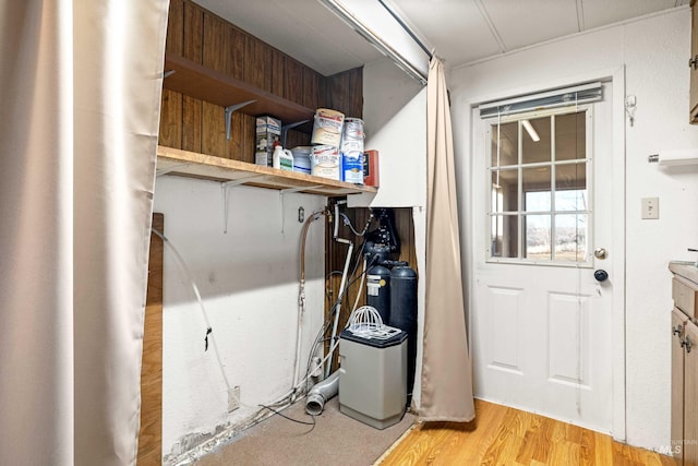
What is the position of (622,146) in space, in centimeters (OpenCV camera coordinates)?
(144, -45, 190)

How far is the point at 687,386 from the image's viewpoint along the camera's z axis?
4.56 ft

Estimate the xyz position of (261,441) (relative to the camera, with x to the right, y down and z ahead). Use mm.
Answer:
(-473, 1121, 1942)

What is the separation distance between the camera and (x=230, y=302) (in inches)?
80.2

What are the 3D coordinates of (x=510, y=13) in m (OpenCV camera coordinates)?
(0.82, -1.12, 1.84)

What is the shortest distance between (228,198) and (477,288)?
5.51 ft

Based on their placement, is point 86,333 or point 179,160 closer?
point 86,333

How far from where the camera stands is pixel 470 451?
6.11 feet

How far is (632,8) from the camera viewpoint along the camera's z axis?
5.87 ft

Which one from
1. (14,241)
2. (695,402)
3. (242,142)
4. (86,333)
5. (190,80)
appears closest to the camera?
(14,241)

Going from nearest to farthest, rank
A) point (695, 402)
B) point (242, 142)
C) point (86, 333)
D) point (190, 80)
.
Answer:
1. point (86, 333)
2. point (695, 402)
3. point (190, 80)
4. point (242, 142)

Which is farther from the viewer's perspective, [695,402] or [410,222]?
[410,222]

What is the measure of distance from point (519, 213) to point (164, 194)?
2038 mm

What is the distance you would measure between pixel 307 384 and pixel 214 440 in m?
0.74

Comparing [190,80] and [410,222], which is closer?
[190,80]

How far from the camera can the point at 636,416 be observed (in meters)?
1.87

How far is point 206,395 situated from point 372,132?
1.84m

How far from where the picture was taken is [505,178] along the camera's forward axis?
7.65ft

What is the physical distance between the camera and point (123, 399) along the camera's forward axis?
0.70 m

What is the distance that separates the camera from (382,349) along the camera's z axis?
2.02 meters

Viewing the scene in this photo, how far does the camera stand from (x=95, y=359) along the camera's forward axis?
0.67 meters

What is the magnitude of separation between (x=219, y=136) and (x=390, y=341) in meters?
1.48

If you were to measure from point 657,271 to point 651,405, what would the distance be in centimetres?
69
